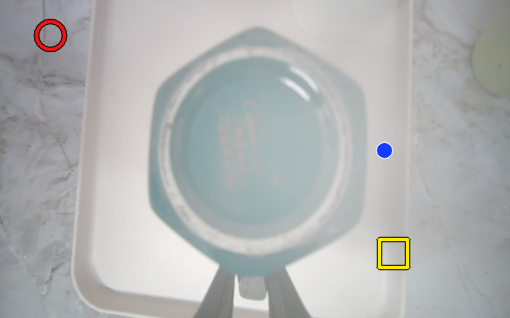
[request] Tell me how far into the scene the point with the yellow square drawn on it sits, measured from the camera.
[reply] 14.4 cm
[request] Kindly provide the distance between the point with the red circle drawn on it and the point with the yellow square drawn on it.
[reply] 37.4 cm
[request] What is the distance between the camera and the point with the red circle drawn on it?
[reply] 18.2 cm
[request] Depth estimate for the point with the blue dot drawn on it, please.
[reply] 14.7 cm
